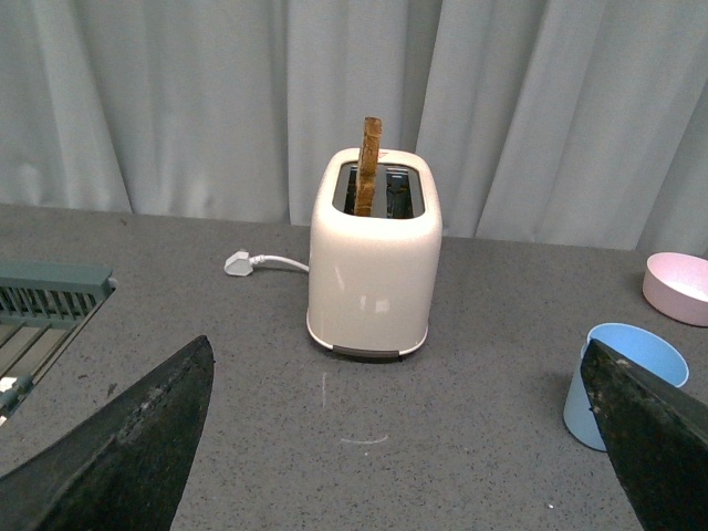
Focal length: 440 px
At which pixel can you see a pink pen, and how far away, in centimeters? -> I can't spot any pink pen.
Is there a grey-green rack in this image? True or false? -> True
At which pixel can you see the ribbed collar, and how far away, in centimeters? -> I don't see the ribbed collar anywhere in the frame.
